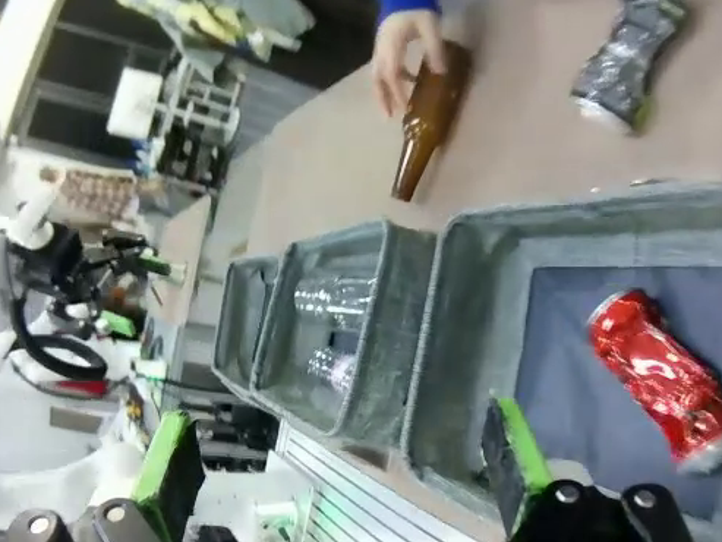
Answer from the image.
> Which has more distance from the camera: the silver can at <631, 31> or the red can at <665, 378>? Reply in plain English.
For the red can at <665, 378> versus the silver can at <631, 31>, the deeper object is the silver can.
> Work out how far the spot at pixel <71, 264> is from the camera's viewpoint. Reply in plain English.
The spot at pixel <71, 264> lies at roughly 0.543 metres from the camera.
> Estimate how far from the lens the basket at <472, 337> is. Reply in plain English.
From the viewpoint of this photo, the basket at <472, 337> is 0.451 metres away.
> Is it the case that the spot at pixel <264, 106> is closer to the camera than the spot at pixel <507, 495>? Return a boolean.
false
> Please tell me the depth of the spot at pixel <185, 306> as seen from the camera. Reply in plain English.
The spot at pixel <185, 306> has a depth from the camera of 2.005 metres.
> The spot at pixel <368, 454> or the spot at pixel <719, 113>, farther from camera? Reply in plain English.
As for the spot at pixel <368, 454> and the spot at pixel <719, 113>, the farther away is the spot at pixel <368, 454>.
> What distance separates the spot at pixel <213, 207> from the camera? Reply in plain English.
The z-distance from the camera to the spot at pixel <213, 207> is 2.151 metres.
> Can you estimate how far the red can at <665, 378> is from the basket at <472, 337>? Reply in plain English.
Going straight from the basket at <472, 337> to the red can at <665, 378> covers 0.192 metres.
